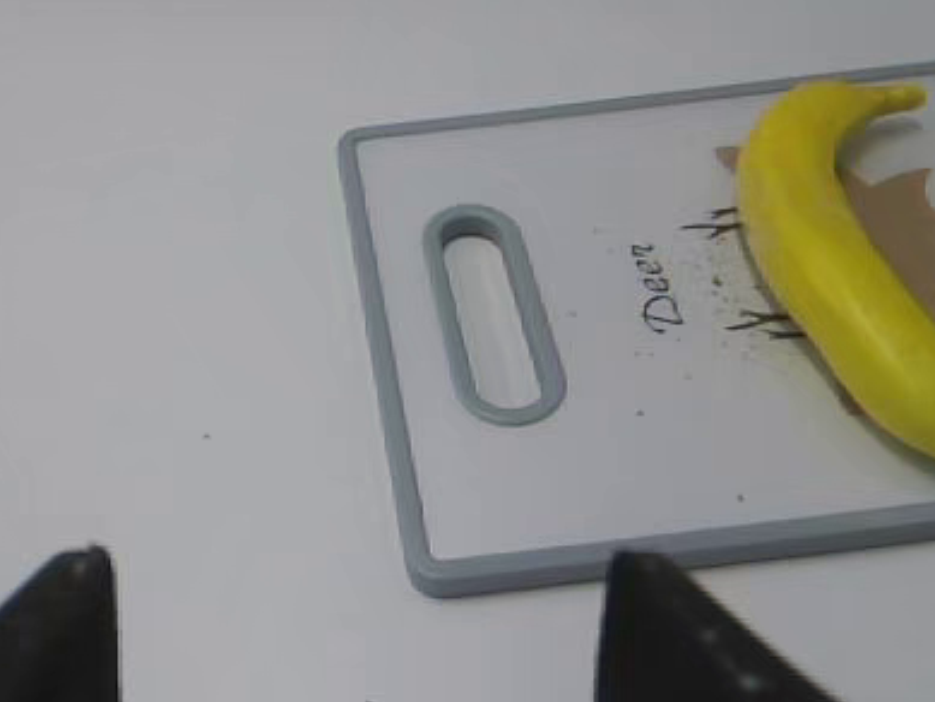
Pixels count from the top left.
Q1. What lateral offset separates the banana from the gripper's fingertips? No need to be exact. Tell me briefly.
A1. Roughly 18 cm to the right for the banana.

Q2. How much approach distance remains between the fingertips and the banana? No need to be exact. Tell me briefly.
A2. Approximately 27 cm.

